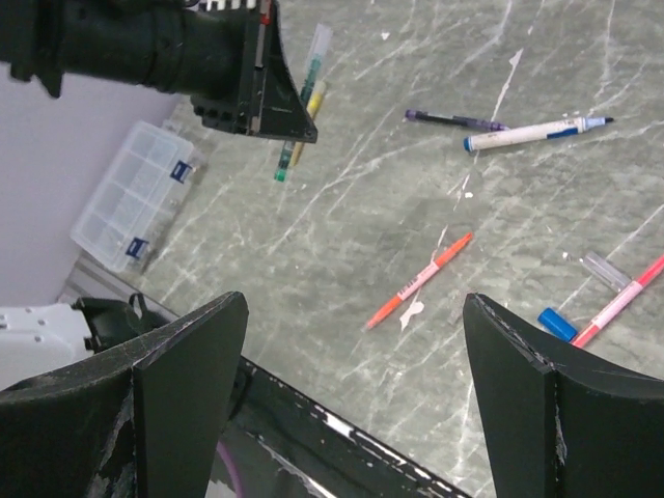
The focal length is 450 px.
what depth is the spot at pixel (500, 342) at
Reply in plain English.
Answer:
Somewhere near 10.3 centimetres.
From where this photo was taken, how far away is the spot at pixel (372, 308)? Reply in plain English.
Answer:
Its depth is about 46.3 centimetres.
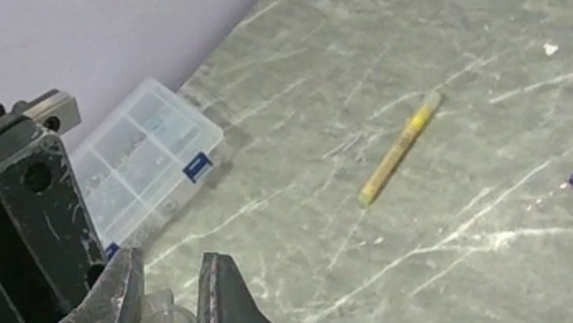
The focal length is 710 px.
what depth is the spot at pixel (53, 207) at
Reply in plain English.
Answer:
Somewhere near 17.3 centimetres.
From where this photo was taken, how far away is the spot at pixel (345, 191)? Reply in plain English.
Answer:
Its depth is about 63.0 centimetres.
